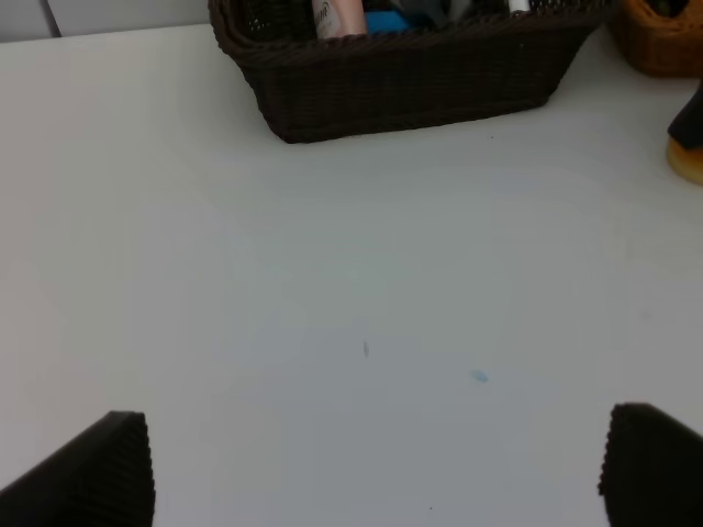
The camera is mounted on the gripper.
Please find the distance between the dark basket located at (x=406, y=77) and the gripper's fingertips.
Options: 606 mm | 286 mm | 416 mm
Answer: 416 mm
